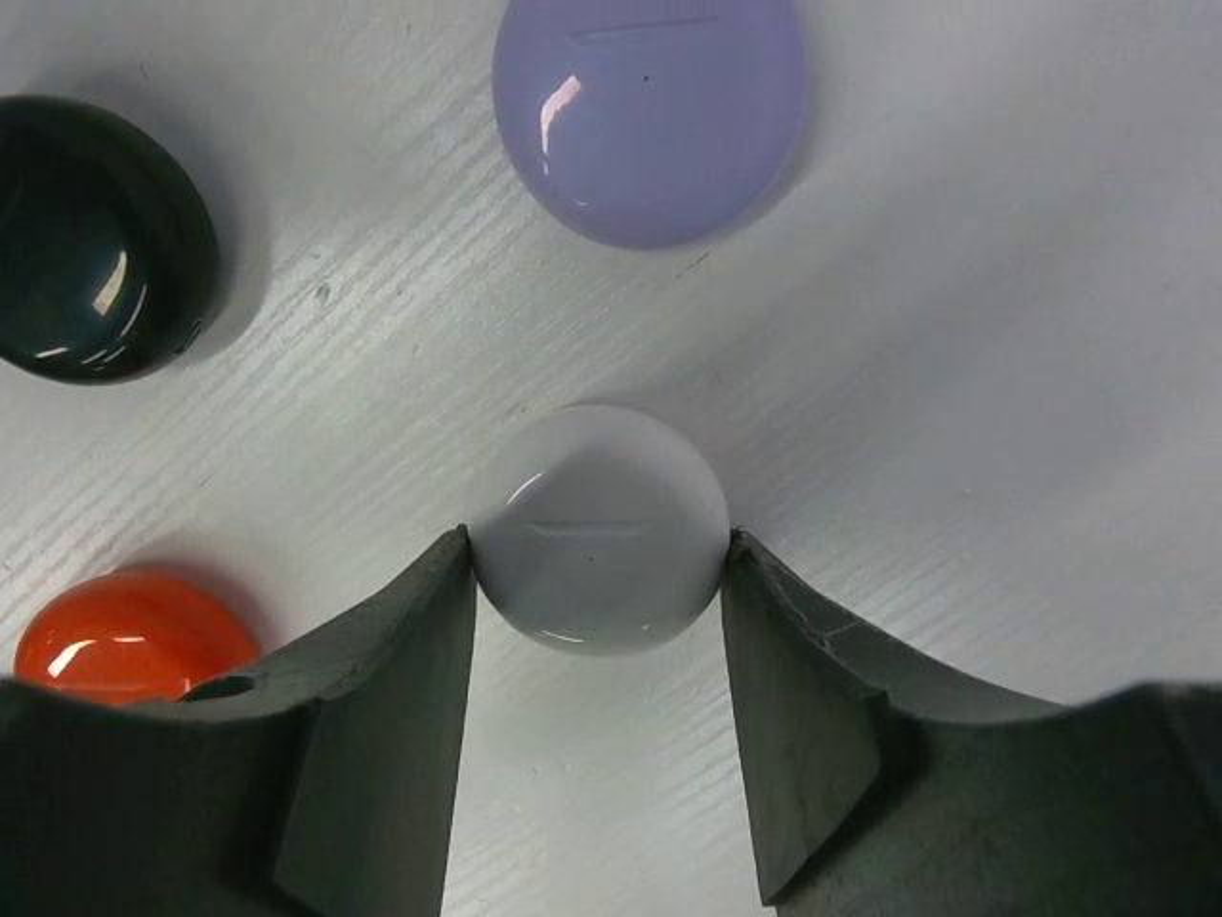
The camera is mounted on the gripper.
Could you tell me the width of the white round case seen at (600,528)? 4.7 cm
depth of the red case seen at (136,640) 14.8 cm
Could you work out the distance between the white round case seen at (600,528) and the purple case seen at (650,115)? 6.6 cm
